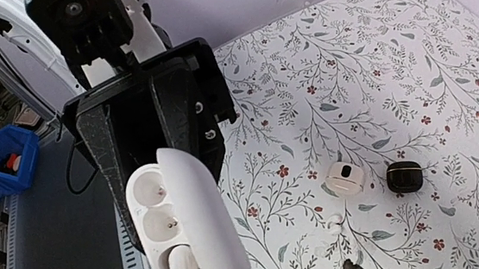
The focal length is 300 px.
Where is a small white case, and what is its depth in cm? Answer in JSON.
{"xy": [345, 179], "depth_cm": 37.8}
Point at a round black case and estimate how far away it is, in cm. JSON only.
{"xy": [404, 176], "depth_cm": 35.2}
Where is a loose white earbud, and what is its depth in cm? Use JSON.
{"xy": [333, 219], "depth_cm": 37.4}
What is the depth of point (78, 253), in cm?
47.6
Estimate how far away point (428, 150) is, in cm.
37.7
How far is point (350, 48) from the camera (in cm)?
53.2
